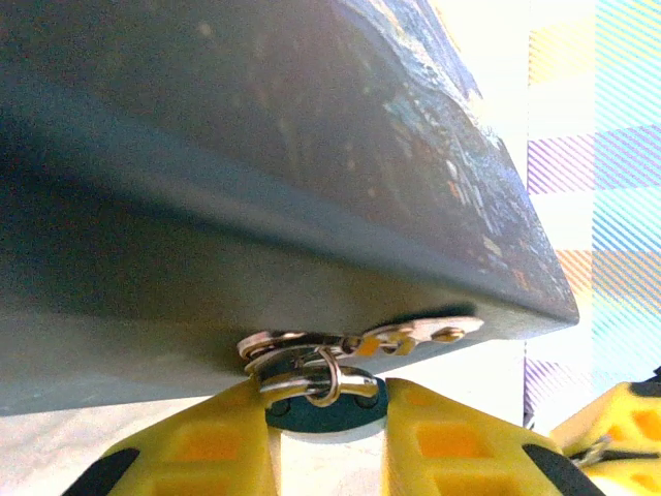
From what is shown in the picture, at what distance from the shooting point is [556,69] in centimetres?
62.8

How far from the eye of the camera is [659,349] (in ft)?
1.817

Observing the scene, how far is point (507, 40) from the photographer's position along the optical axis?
0.497 meters

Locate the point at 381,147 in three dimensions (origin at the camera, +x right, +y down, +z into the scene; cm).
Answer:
(0.9, -1.6, 6.4)

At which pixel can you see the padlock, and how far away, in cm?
(322, 416), 8.8 cm

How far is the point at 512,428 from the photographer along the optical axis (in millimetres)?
68

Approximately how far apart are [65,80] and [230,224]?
0.71 inches

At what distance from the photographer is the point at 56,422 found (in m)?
0.119

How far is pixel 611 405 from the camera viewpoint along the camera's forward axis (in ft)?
0.413

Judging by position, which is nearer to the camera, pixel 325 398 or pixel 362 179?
pixel 362 179

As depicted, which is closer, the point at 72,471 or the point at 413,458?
the point at 413,458

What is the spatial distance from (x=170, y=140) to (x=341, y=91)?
0.106 ft

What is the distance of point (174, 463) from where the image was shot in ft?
0.196

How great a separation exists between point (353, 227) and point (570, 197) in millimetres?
683

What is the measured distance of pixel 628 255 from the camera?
573mm

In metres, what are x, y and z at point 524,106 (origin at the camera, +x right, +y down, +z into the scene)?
(0.279, -0.199, 0.563)

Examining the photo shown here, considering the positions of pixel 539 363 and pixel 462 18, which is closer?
pixel 462 18

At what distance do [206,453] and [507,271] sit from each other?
67mm
